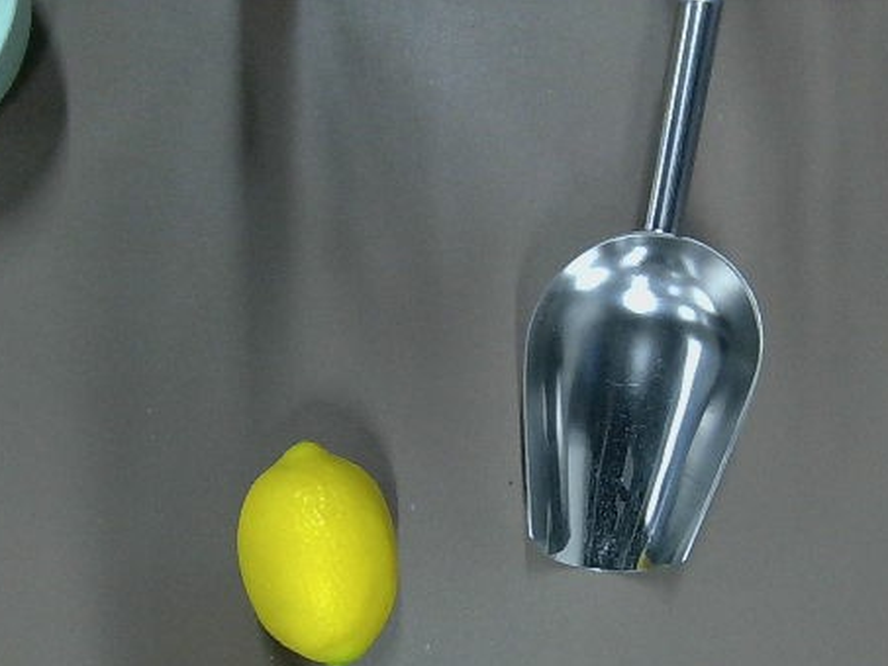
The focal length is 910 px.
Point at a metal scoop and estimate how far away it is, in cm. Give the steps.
Location: (645, 330)
Edge pixels: (576, 258), (759, 319)
Span in pixels = sqrt((759 - 576)^2 + (319 - 258)^2) = 193 px
Actual span: about 7.9 cm
Distance from the camera = focal length * actual span / span in pixels = 910 * 7.9 / 193 = 37.2 cm
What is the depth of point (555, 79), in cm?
40.8
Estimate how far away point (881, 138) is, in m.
0.41
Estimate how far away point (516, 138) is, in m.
0.41
